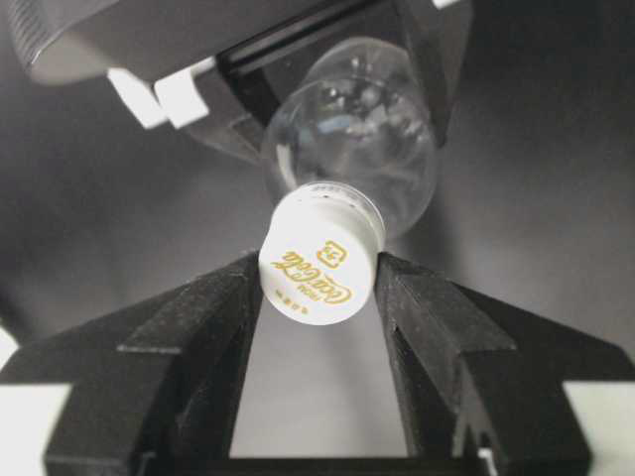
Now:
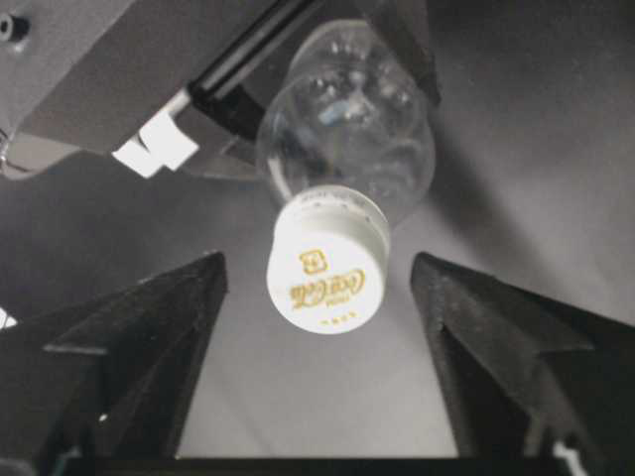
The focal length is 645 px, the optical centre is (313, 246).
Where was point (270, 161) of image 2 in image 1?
[279, 147]
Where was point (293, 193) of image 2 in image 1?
[298, 183]
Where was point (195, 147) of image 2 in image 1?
[206, 112]
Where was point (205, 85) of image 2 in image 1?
[232, 58]
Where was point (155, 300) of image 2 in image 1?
on the gripper
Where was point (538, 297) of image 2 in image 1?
on the gripper
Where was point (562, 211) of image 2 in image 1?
[517, 279]
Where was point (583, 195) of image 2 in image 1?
[540, 270]
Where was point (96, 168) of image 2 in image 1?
[89, 105]
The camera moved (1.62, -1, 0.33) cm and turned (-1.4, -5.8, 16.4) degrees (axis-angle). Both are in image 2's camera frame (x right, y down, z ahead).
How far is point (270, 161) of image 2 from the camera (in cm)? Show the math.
Match in image 1: (279, 147)
Lens distortion: small
Without the rotation = (279, 147) rotated by (1.4, 5.8, -16.4) degrees = (315, 136)
Disparity in x = 315 - 270 = 45 px
Pixels from centre = 315 - 313 = 2 px
Depth = (focal length * move right - pixels from centre * move ahead) / disparity = (645 * 1.62 - 2 * 0.33) / 45 = (1044.9 - 0.66) / 45 = 1044.24 / 45 = 23.2 cm
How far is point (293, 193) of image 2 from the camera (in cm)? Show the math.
Match in image 1: (298, 183)
Lens distortion: small
Without the rotation = (298, 183) rotated by (1.4, 5.8, -16.4) degrees = (343, 165)
Disparity in x = 343 - 293 = 50 px
Pixels from centre = 343 - 313 = 30 px
Depth = (focal length * move right - pixels from centre * move ahead) / disparity = (645 * 1.62 - 30 * 0.33) / 50 = (1044.9 - 9.9) / 50 = 1035 / 50 = 20.7 cm
